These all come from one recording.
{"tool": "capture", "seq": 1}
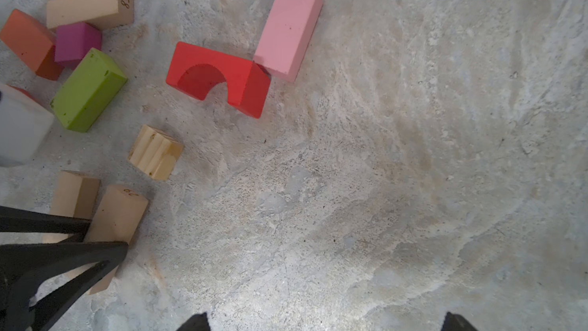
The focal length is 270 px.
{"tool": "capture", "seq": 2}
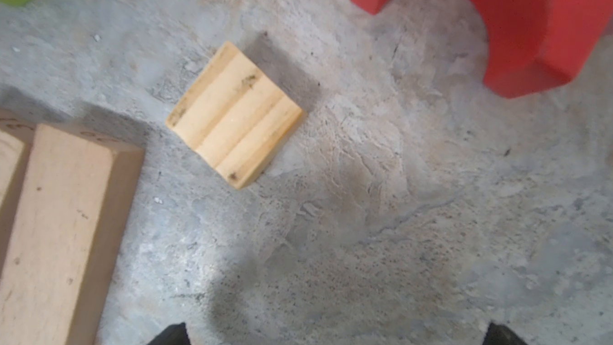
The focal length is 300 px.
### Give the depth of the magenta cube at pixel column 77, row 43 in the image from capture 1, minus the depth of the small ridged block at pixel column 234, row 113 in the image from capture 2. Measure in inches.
5.2 inches

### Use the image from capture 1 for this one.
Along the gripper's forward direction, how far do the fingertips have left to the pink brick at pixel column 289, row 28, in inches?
5.8 inches

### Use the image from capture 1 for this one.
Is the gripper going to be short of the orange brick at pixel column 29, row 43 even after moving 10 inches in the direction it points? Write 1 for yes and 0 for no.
0

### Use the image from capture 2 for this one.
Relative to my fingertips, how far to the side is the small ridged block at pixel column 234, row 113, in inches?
Left: 1.1 inches

